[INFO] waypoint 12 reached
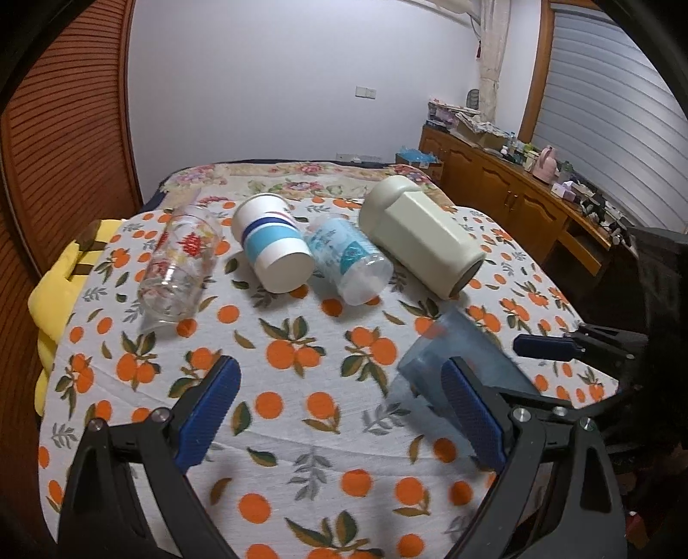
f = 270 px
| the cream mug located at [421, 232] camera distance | 0.253 m |
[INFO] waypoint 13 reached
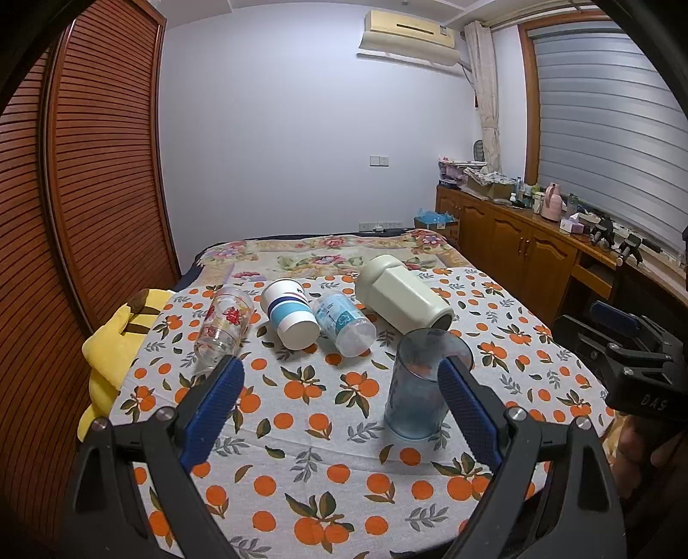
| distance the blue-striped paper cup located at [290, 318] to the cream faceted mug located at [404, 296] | 0.150 m |
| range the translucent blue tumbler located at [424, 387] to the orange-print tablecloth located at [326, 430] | 0.119 m |
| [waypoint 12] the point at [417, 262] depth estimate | 0.263 m |
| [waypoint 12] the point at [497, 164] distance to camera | 1.359 m |
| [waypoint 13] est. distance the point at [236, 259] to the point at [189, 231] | 1.265 m |
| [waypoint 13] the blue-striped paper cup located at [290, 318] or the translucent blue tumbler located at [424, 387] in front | the translucent blue tumbler |
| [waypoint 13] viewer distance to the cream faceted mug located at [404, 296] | 0.343 m |
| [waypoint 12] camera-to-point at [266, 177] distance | 1.130 m |
